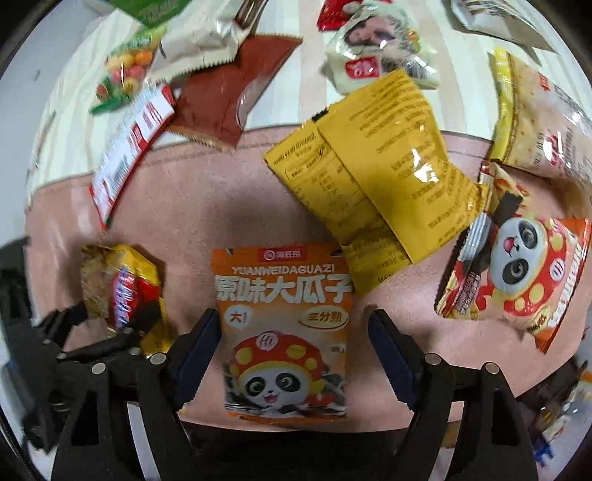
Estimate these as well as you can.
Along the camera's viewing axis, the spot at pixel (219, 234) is 11.6 cm out.
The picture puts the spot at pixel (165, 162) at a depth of 11.7 cm.
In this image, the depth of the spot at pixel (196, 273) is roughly 12.1 cm.
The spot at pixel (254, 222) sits 11.2 cm from the camera.
